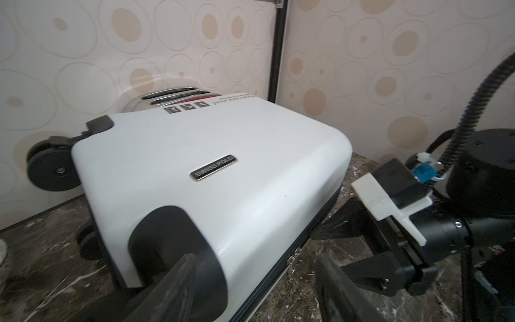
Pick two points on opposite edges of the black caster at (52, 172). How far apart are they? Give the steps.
Actual size ≈ 6.4 cm
Edge pixels: (45, 140), (56, 191)
Size in pixels = sqrt((56 - 45)^2 + (191 - 140)^2) = 52 px
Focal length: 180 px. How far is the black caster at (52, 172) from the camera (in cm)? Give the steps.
Distance from the camera = focal length * actual size / size in pixels = 180 * 6.4 / 52 = 22.2 cm
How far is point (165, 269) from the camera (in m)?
0.115
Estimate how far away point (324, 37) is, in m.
0.648
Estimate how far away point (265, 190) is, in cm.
17.8
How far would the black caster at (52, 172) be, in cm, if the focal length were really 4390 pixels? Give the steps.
Distance from the camera = focal length * actual size / size in pixels = 4390 * 6.4 / 52 = 540.3 cm
